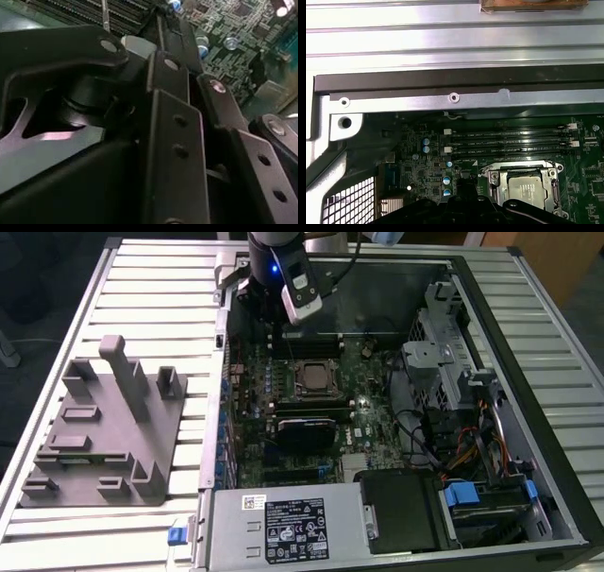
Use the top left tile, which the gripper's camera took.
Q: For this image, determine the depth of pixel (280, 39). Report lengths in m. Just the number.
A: 0.231
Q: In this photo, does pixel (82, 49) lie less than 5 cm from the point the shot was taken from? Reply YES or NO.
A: NO
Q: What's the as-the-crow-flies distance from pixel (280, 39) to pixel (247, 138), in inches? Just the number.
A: 5.6
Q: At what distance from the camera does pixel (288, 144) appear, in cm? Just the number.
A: 11.9
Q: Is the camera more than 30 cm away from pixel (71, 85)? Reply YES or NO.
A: NO
